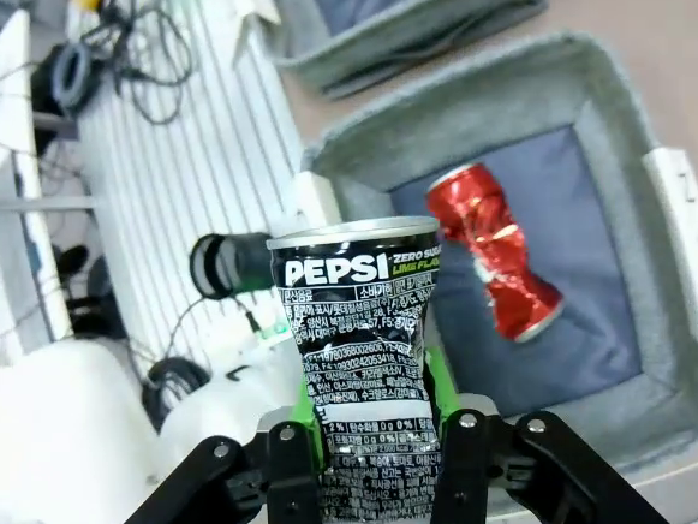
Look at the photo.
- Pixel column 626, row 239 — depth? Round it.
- Approx. 0.29 metres.
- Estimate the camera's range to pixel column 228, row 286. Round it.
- Approx. 0.54 metres.
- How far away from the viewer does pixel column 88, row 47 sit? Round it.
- Approx. 0.66 metres.
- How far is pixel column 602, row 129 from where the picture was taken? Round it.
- Approx. 0.28 metres.
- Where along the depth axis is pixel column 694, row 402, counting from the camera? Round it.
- Approx. 0.22 metres.
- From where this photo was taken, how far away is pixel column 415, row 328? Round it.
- Approx. 0.12 metres.
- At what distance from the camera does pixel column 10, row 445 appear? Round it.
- Approx. 0.21 metres.
